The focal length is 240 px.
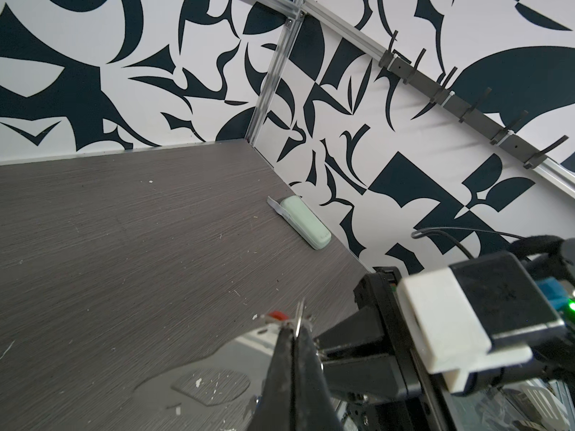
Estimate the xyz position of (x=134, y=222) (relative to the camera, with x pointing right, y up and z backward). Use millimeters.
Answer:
(-315, -13, -503)

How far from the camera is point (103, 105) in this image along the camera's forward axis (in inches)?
21.42

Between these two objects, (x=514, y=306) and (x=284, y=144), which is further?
(x=284, y=144)

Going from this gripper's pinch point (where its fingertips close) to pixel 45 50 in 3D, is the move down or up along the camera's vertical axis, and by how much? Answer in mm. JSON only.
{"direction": "up", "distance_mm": 320}

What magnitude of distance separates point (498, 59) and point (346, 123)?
35.6 cm

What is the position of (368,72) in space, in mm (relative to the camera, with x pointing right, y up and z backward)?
(222, 366, -641)

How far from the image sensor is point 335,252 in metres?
0.722

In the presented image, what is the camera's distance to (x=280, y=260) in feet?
1.999

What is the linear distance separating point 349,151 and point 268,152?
13.38 inches

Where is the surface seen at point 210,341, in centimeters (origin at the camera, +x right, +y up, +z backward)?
(-13.1, -20.3, -42.6)

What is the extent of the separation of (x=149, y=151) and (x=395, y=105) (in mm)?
670

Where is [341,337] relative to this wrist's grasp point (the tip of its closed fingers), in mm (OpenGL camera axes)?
(33, -24, -58)

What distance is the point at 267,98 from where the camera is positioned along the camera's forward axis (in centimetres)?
86.1

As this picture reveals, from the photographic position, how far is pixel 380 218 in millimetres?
731

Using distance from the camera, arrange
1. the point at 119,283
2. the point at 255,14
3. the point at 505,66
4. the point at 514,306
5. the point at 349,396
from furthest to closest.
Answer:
the point at 255,14 > the point at 505,66 > the point at 119,283 > the point at 349,396 > the point at 514,306

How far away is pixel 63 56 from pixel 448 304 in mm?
669

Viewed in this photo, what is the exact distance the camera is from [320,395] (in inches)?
2.49

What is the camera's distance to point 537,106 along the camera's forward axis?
0.465 m

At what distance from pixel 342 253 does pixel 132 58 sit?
2.280 ft

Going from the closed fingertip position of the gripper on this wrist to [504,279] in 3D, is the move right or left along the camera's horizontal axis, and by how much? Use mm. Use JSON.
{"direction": "right", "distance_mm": 82}

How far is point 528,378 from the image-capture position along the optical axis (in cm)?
16.3

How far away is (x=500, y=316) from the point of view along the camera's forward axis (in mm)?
87

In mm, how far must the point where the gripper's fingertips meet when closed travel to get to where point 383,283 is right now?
97

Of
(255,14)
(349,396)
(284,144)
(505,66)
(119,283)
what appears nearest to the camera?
(349,396)

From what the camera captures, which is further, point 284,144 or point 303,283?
point 284,144

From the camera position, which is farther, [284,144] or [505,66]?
[284,144]

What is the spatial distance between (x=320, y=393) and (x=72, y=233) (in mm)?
543
